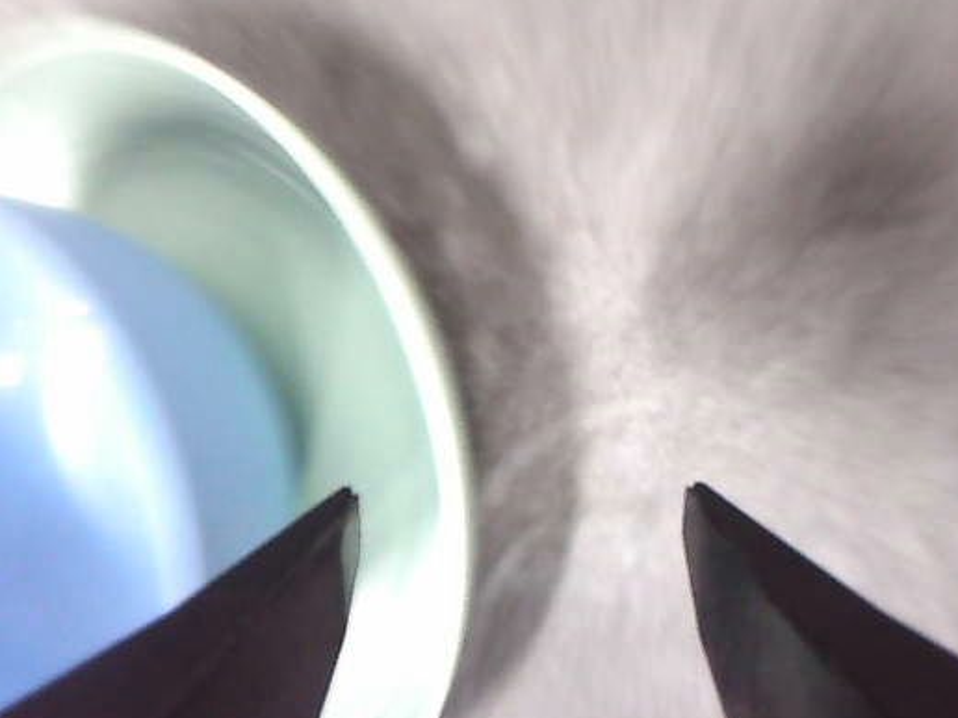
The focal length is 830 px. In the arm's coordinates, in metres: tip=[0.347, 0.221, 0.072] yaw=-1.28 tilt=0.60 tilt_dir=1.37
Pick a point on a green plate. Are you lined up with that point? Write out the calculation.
Green plate: pixel (383, 373)
Spot straight below the gripper: (638, 449)
Error right in the image ≈ -0.048 m
Error up in the image ≈ 0.012 m
Image right, in the arm's axes = (cos(yaw), sin(yaw)) = (cos(-1.28), sin(-1.28)) = (0.287, -0.958)
Image up, in the arm's axes = (-sin(yaw), cos(yaw)) = (0.958, 0.287)
Move = error right × image right + error up × image up = -0.048 × (0.287, -0.958) + 0.012 × (0.958, 0.287) = (-0.002, 0.049) m
Target = tip + move = (0.347, 0.221) + (-0.002, 0.049) = (0.345, 0.270) m
Length of the move = √((-0.002)² + 0.049²) = 0.049 m
Lined up (within 0.02 m)? 0.049 ≥ 0.02, so no
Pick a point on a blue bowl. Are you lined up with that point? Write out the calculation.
Blue bowl: pixel (60, 464)
Spot straight below the gripper: (638, 449)
Error right in the image ≈ -0.142 m
Error up in the image ≈ -0.019 m
Image right, in the arm's axes = (cos(yaw), sin(yaw)) = (cos(-1.28), sin(-1.28)) = (0.287, -0.958)
Image up, in the arm's axes = (-sin(yaw), cos(yaw)) = (0.958, 0.287)
Move = error right × image right + error up × image up = -0.142 × (0.287, -0.958) + (-0.019) × (0.958, 0.287) = (-0.059, 0.131) m
Target = tip + move = (0.347, 0.221) + (-0.059, 0.131) = (0.288, 0.352) m
Length of the move = √((-0.059)² + 0.131²) = 0.144 m
Lined up (within 0.02 m)? 0.144 ≥ 0.02, so no
